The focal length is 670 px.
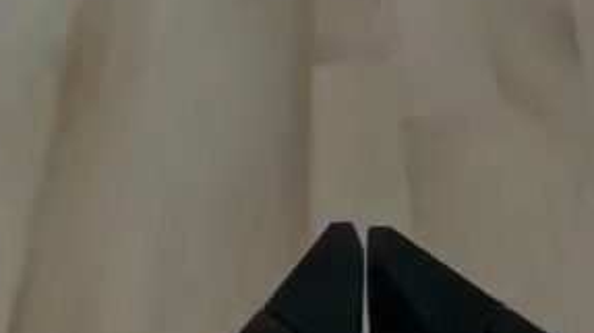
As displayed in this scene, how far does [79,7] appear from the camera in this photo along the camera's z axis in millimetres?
399

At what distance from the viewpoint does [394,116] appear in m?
0.343

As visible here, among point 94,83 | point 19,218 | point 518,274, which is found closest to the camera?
point 518,274

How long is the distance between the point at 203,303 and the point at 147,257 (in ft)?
0.120

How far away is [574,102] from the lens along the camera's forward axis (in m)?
0.338

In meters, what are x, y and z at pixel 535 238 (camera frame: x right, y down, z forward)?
(0.109, 0.033, 0.307)

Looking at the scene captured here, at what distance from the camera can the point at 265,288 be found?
0.308 metres

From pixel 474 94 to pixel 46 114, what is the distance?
0.229 metres

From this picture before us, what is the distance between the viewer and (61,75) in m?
0.377

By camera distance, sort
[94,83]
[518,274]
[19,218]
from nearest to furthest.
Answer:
[518,274], [19,218], [94,83]

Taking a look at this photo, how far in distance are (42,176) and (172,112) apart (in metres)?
0.075

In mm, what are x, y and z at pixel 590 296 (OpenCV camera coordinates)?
(128, 57, 293)

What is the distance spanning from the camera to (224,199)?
33.1 cm

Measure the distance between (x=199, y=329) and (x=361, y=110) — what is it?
135mm

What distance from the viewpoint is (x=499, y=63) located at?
1.157 feet

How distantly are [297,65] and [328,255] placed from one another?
281 millimetres

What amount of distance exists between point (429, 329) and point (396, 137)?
27.2 centimetres

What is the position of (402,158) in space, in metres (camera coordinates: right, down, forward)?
(0.052, -0.004, 0.332)

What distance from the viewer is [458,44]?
36.1 centimetres

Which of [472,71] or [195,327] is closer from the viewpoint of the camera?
[195,327]

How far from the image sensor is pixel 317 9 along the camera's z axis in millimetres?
381
